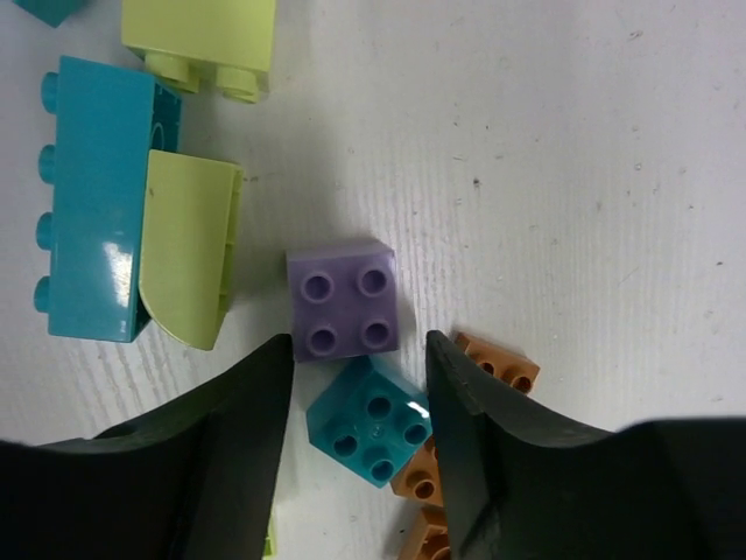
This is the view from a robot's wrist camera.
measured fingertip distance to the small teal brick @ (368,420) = 2.4 centimeters
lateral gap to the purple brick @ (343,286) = left 0.4 centimeters
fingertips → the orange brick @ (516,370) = 5.8 centimeters
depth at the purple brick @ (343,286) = 13.2 centimeters
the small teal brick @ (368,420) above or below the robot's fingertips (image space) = below
